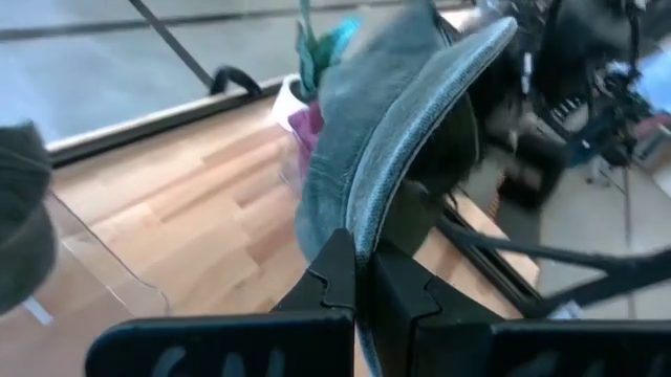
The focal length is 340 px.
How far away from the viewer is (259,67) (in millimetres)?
2332

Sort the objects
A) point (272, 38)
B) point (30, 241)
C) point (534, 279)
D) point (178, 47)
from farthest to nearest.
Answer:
point (272, 38) → point (178, 47) → point (534, 279) → point (30, 241)

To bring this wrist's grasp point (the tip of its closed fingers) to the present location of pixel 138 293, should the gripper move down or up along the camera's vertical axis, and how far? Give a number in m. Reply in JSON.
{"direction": "down", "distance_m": 0.111}

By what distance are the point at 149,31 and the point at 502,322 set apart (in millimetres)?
2465

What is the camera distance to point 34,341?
35.8 cm

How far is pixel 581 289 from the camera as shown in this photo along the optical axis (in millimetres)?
652

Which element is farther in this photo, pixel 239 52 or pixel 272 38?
pixel 272 38

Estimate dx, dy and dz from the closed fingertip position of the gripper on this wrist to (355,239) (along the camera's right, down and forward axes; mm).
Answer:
(-5, -6, -15)

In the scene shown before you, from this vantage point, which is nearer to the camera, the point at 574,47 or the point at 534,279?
the point at 574,47

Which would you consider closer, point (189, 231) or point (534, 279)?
point (189, 231)

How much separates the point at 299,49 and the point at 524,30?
424mm

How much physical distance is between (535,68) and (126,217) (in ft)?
1.706

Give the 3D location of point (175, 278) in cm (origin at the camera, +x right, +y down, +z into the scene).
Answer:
(-22.1, 11.8, 45.9)

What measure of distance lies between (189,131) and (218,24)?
2167 millimetres

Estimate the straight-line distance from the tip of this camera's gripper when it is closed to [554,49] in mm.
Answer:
265

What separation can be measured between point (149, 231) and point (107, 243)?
0.169 ft

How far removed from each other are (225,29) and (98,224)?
7.645 ft

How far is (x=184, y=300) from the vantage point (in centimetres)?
44.9

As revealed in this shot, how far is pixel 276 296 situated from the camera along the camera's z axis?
20.09 inches

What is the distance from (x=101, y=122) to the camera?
1511 millimetres

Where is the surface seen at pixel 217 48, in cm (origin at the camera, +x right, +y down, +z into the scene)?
(-79.6, -94.5, 222.9)

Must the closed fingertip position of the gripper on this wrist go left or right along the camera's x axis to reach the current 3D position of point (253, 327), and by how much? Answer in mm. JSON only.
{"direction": "left", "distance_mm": 19}

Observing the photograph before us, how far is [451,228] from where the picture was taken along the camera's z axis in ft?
2.539

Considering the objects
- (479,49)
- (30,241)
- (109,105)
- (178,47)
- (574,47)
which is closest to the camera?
(479,49)

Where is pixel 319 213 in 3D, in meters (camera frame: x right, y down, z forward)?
(-0.007, 0.009, 0.134)

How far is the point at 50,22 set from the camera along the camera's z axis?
5.549ft

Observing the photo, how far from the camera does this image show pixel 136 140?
0.547 meters
